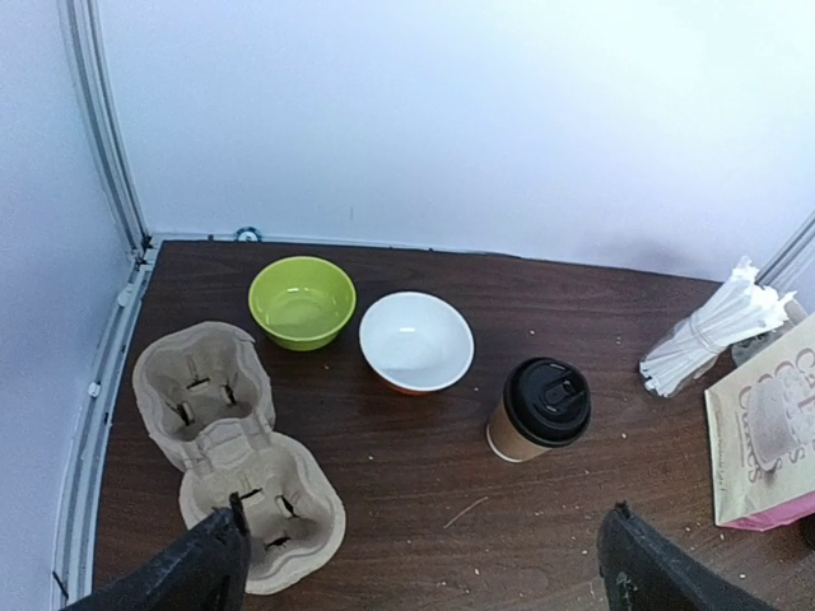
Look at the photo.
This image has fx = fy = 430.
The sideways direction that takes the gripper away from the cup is left.
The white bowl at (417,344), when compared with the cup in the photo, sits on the left.
